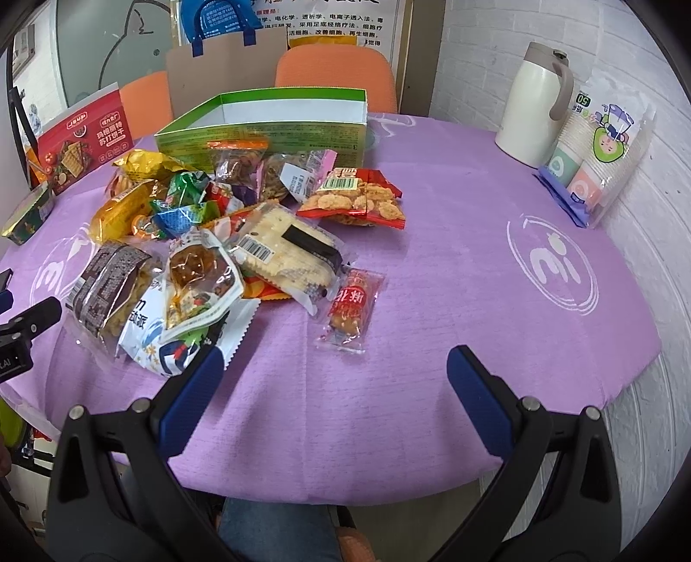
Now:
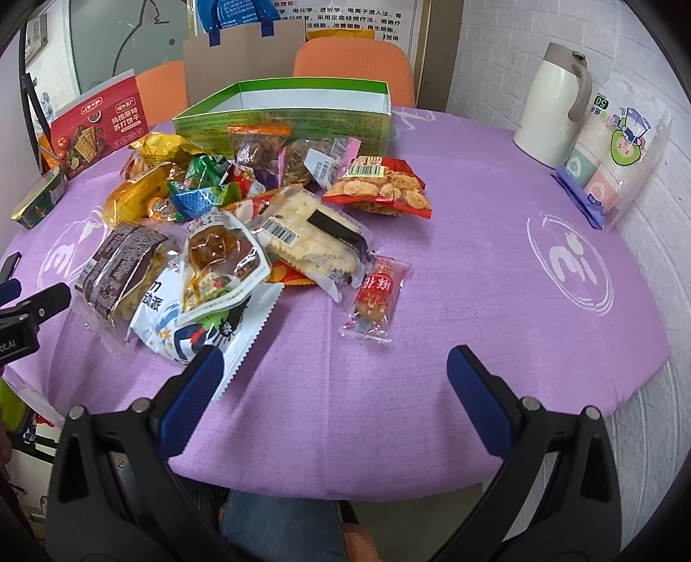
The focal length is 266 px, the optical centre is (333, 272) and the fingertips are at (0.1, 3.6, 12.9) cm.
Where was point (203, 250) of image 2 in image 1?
[183, 269]
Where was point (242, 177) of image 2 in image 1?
[219, 194]
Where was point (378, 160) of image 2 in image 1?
[352, 172]
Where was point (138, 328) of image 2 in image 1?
[126, 345]
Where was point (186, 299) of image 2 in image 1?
[169, 317]
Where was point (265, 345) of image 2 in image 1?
[244, 358]
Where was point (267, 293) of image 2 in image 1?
[245, 309]
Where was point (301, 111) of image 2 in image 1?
[278, 124]
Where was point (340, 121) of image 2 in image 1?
[316, 133]
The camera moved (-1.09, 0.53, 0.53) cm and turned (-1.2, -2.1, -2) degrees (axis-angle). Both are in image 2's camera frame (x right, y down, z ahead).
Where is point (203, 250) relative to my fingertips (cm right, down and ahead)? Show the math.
Match in image 1: (183, 269)
Lens distortion: too large to triangulate
Depth ~ 15.2 cm
Right of the camera ~ -8.1 cm
Down from the camera ~ -1.4 cm
Offset = (right, down, depth) - fingertips = (-8.1, -1.4, 15.2) - (0.1, 3.6, 12.9) = (-8.2, -5.0, 2.3) cm
Would closing now pinch that exact spot? no
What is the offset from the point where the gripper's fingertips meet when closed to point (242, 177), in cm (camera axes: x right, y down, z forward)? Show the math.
Match in image 1: (219, 194)
Lens distortion: too large to triangulate
Depth ~ 20.3 cm
Right of the camera ~ -7.6 cm
Down from the camera ~ -7.9 cm
Offset = (right, down, depth) - fingertips = (-7.6, -7.9, 20.3) - (0.1, 3.6, 12.9) = (-7.7, -11.5, 7.4) cm
Would closing now pinch that exact spot? no
